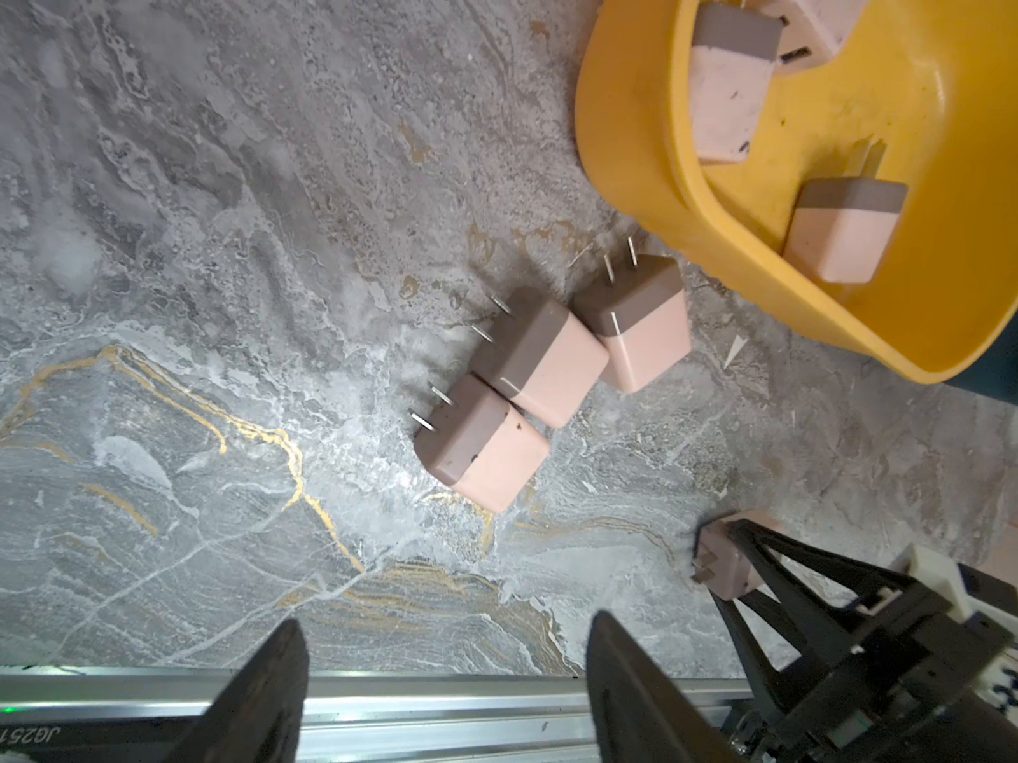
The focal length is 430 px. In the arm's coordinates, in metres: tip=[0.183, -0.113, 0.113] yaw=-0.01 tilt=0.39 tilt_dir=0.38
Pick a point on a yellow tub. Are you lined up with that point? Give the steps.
Yellow tub: pixel (947, 77)
Where the gripper would land: (364, 442)
Error right in the picture: about 0.308 m
Error up in the picture: about 0.151 m
Picture right, in the arm's axes = (cos(yaw), sin(yaw)) = (cos(-0.01), sin(-0.01)) = (1.000, -0.010)
Picture up, in the arm's axes = (-sin(yaw), cos(yaw)) = (0.010, 1.000)
Move = error right * picture right + error up * picture up = 0.308 * (1.000, -0.010) + 0.151 * (0.010, 1.000) = (0.310, 0.148) m
Target = tip + move = (0.183, -0.113) + (0.310, 0.148) = (0.493, 0.035) m
Length of the move = sqrt(0.310^2 + 0.148^2) = 0.344 m
Lined up (within 0.02 m)? 0.344 >= 0.02, so no
